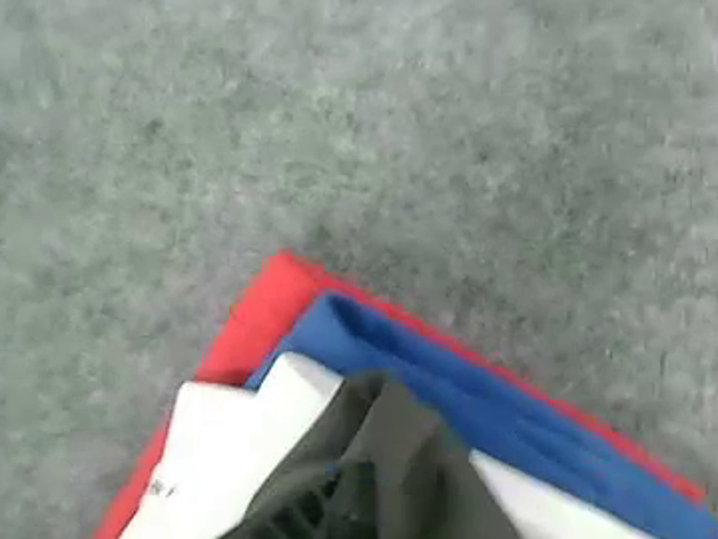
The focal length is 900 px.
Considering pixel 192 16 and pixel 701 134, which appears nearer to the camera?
pixel 192 16

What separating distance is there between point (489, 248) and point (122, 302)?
0.10 m

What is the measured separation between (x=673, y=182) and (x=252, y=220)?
0.12m

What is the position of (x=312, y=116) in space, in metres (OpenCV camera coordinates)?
(-0.012, -0.039, 0.237)

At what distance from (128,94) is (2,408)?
79 mm

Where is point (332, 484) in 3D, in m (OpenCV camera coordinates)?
(-0.004, 0.030, 0.126)

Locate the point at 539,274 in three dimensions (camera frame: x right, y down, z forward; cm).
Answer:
(5.1, 0.1, 24.9)

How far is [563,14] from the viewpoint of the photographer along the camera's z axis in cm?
25.8

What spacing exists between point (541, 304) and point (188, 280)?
0.10m

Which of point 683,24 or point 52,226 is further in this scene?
point 683,24

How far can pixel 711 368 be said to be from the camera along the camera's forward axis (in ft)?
0.85

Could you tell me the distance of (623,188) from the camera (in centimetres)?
25.8

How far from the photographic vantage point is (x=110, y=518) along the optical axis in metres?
0.21

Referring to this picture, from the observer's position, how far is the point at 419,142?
0.800 feet

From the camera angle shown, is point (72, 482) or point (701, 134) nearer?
point (72, 482)

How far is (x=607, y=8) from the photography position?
262 millimetres

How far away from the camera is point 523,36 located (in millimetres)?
255

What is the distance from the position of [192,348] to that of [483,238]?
0.08m

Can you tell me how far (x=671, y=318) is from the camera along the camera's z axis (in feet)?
0.85

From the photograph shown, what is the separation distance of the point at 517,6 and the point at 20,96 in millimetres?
131

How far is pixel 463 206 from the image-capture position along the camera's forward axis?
24.5 centimetres
